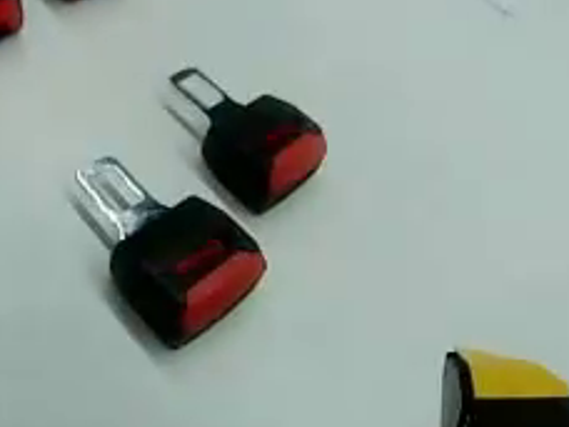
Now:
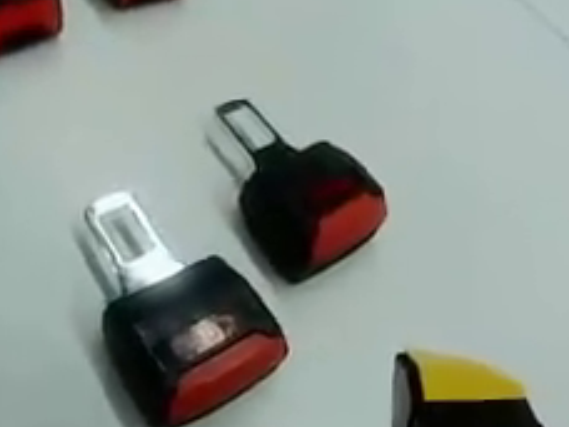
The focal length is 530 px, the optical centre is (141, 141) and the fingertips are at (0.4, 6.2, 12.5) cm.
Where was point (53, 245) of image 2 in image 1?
[48, 209]
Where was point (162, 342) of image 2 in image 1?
[168, 270]
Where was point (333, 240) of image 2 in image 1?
[285, 174]
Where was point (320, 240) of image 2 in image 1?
[275, 175]
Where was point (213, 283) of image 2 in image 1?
[200, 218]
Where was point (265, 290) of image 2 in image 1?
[240, 220]
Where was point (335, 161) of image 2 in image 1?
[278, 110]
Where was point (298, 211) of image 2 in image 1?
[252, 153]
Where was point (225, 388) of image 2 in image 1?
[223, 302]
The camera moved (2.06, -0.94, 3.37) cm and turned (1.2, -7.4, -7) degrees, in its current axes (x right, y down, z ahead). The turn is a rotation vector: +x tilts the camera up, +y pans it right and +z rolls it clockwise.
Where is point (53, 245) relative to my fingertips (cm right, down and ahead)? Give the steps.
In image 1: (48, 209)
Lens distortion: small
Without the rotation = (48, 209) rotated by (-1.2, 7.4, 7) degrees = (109, 212)
Disparity in x = 109 − 53 = 56 px
Pixels from centre = 109 − 141 = -32 px
Depth = (focal length × move right − pixels from centre × move ahead) / disparity = (530 × 2.06 − (-32) × 3.37) / 56 = (1091.8 − (-107.84)) / 56 = 1199.64 / 56 = 21.4 cm
Right of the camera = (x − centre x) × depth / focal length = (53 − 141) × 21.4 / 530 = -3.6 cm
Down from the camera = (y − centre y) × depth / focal length = (245 − 141) × 21.4 / 530 = 4.2 cm
From the fingertips = (right, down, depth) − fingertips = (-3.6, 4.2, 21.4) − (0.4, 6.2, 12.5) = (-4.0, -2.0, 8.9) cm
Between the fingers? no
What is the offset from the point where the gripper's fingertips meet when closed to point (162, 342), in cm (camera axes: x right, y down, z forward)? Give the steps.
In image 1: (168, 270)
Lens distortion: too large to triangulate
Depth ≈ 15.9 cm
Right of the camera ≈ 0.7 cm
Down from the camera ≈ 6.3 cm
From the fingertips = (right, down, depth) − fingertips = (0.7, 6.3, 15.9) − (0.4, 6.2, 12.5) = (0.3, 0.1, 3.4) cm
Between the fingers? no
